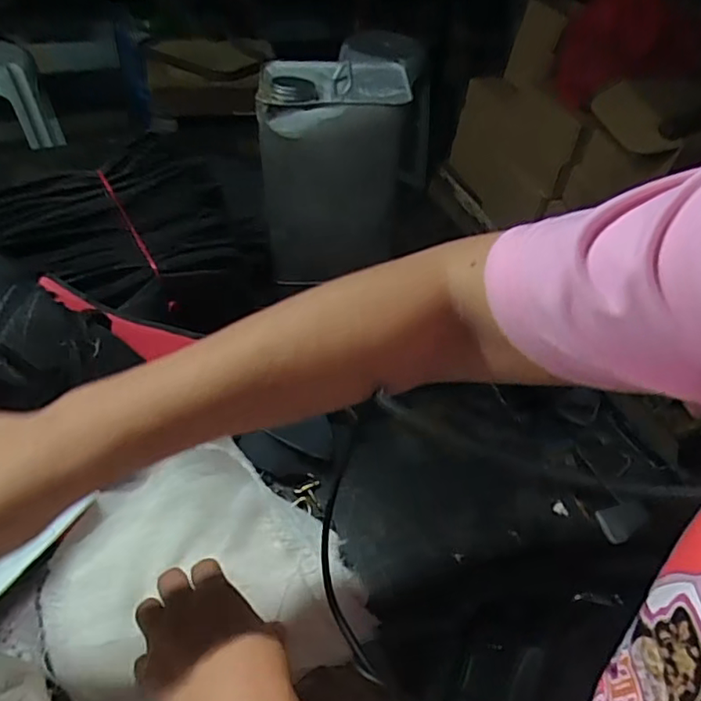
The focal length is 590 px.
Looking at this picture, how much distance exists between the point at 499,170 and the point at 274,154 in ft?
2.81

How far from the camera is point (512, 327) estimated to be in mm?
286

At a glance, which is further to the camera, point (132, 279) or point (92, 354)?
point (132, 279)

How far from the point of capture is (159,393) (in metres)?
0.30

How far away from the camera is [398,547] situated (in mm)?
496

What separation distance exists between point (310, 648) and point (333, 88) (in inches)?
21.36

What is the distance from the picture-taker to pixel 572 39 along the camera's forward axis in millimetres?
1080

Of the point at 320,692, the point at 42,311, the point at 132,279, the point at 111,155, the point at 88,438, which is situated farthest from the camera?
the point at 111,155

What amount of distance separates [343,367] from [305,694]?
9.62 inches

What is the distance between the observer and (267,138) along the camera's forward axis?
1.981ft

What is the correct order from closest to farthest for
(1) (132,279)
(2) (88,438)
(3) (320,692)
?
(2) (88,438) → (3) (320,692) → (1) (132,279)

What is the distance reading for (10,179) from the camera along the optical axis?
871mm

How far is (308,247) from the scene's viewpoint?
2.367 ft

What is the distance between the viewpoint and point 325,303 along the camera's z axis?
1.051 ft

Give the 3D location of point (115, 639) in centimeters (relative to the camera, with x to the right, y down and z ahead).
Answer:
(-16.2, 20.0, 40.7)

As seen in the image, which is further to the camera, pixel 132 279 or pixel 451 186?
pixel 451 186

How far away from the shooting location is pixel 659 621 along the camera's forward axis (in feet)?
0.91

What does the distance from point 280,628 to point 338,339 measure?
0.765 ft

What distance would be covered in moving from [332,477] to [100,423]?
279 millimetres

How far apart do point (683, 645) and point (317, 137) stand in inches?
20.66

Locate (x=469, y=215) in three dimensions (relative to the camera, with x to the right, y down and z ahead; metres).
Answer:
(0.303, -0.343, 1.495)

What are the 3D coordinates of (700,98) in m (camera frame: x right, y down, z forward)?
(0.536, -0.386, 0.901)

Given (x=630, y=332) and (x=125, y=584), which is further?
(x=125, y=584)
